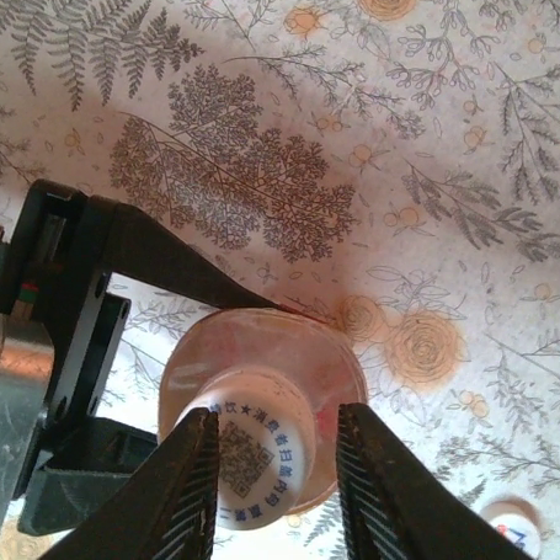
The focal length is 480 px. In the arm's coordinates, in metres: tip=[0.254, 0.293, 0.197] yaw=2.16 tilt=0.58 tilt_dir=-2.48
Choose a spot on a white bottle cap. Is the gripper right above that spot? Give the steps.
White bottle cap: at (266, 419)
Spot straight below the gripper: (280, 428)
Error right in the image ≈ -0.003 m
Error up in the image ≈ 0.002 m
Image right, in the arm's axes = (cos(yaw), sin(yaw)) = (cos(2.16), sin(2.16)) = (-0.556, 0.831)
Image up, in the arm's axes = (-sin(yaw), cos(yaw)) = (-0.831, -0.556)
Move = error right * image right + error up * image up = -0.003 * (-0.556, 0.831) + 0.002 * (-0.831, -0.556) = (0.000, -0.004) m
Target = tip + move = (0.254, 0.293) + (0.000, -0.004) = (0.254, 0.289) m
Length of the move = sqrt(0.000^2 + (-0.004)^2) = 0.004 m
Lined up (within 0.02 m)? 0.004 < 0.02, so yes
